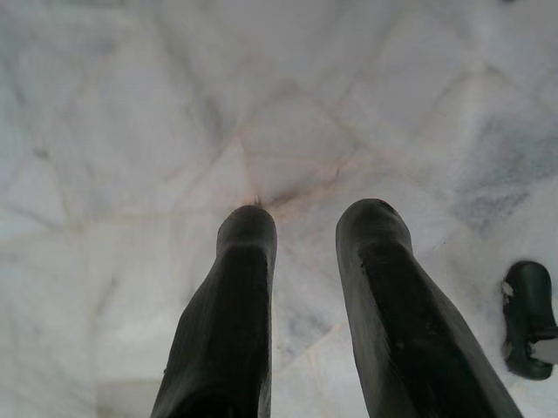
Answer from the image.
Guess how far point (283, 163) is from the lens. Answer: 62.8 centimeters
Guess how far point (295, 351) is from the lens. Answer: 62.6 centimeters
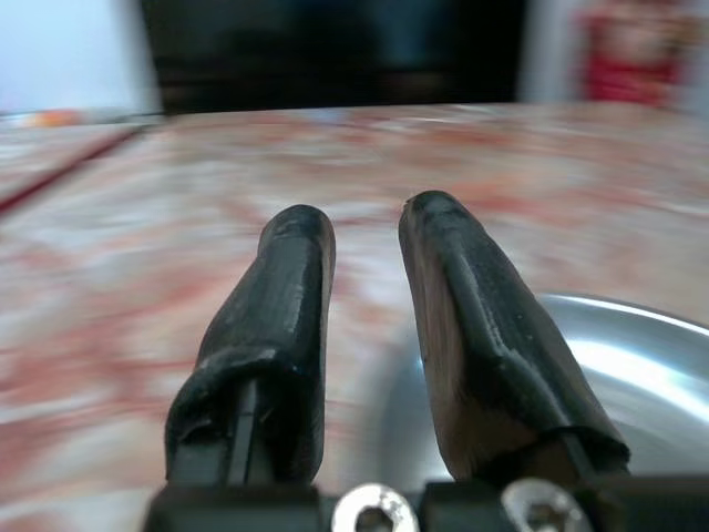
Guess how far point (646, 65) is from the lens. Answer: 86.7 centimeters
Guess how far point (264, 256) is from the lens. Answer: 7.5 centimeters
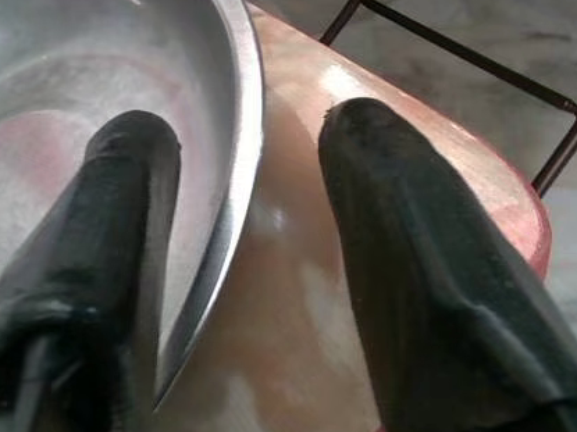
Guess how far point (74, 131) is from the lens. Answer: 17.6 centimeters
Guess how far point (349, 128) is from the lens. Answer: 8.6 centimeters
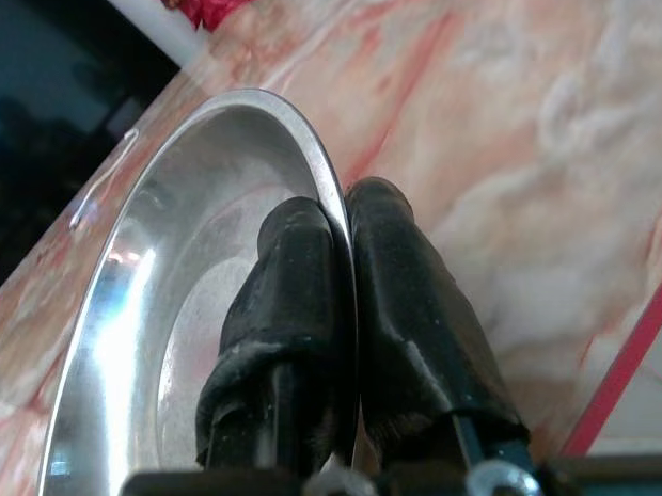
Guess how far point (391, 82) is from the lens. Answer: 25.7 centimeters
Guess how far point (127, 372) is from the lens. Answer: 20.2 centimeters
